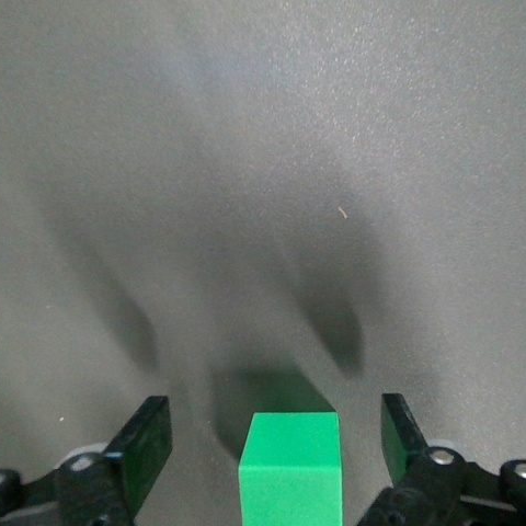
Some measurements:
the move, not forward, that aims the claw at the green cube in millimeters? 6 right / 0 down
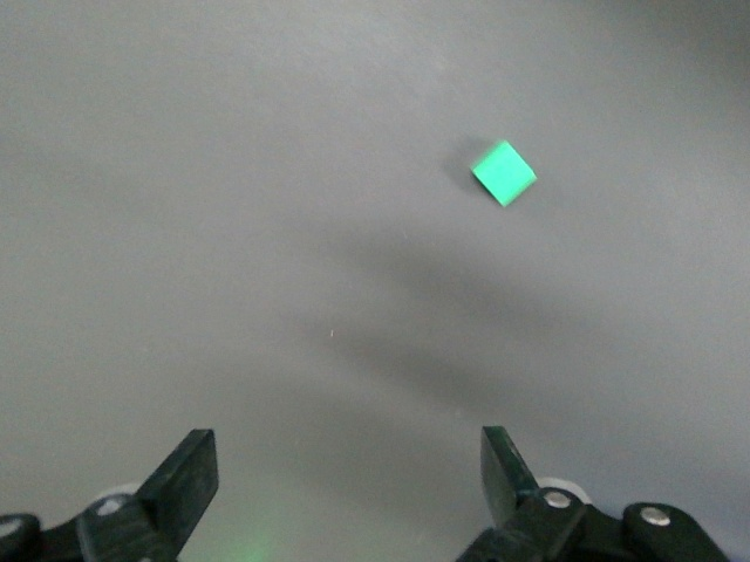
the move, not forward, that aims the claw at the green cube in millimeters? 120 right / 140 up
